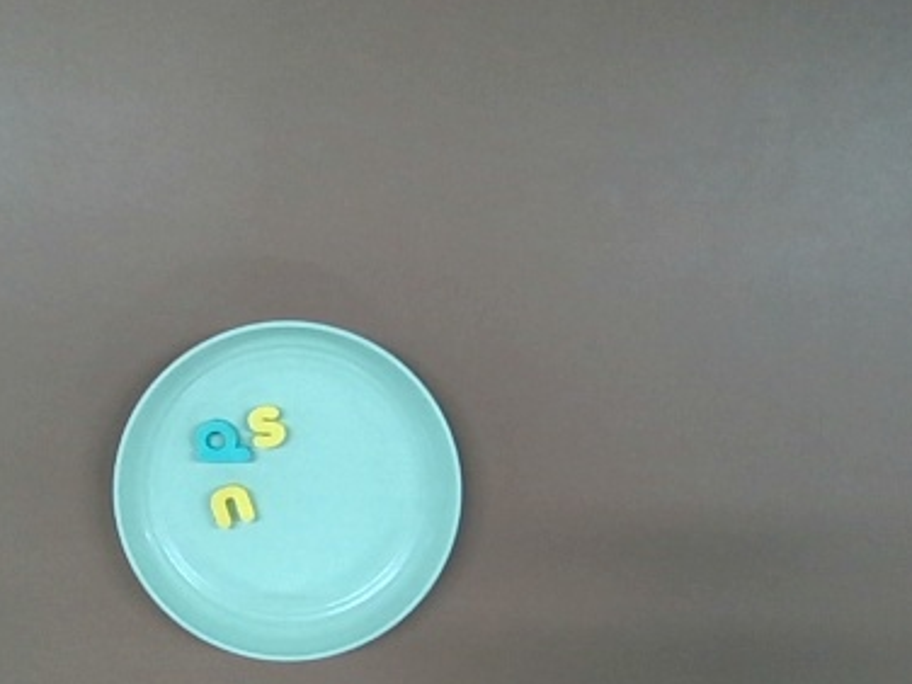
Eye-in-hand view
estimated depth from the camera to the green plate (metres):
0.566
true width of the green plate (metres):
0.200
